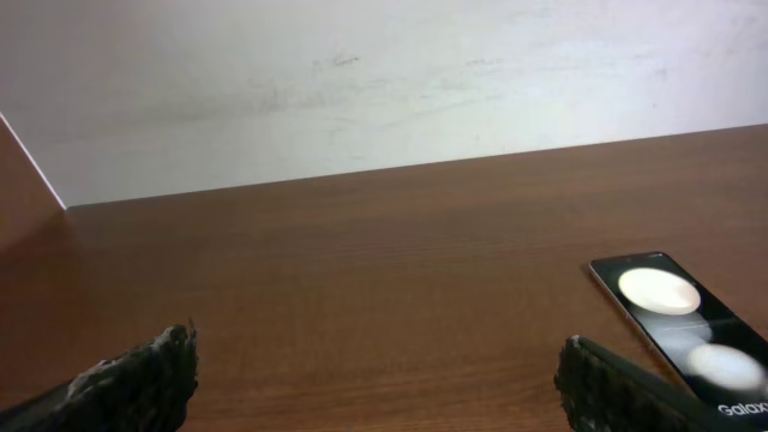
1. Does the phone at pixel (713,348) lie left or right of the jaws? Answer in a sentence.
Aligning the TCP with the phone at pixel (713,348) requires a shift to the right.
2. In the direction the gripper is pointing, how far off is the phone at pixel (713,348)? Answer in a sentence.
Along where the gripper points, the separation between its tips and the phone at pixel (713,348) is 13.5 cm.
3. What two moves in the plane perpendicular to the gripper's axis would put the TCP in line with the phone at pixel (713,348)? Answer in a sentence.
The gripper should go 23.5 cm to the right and 13.3 cm down.
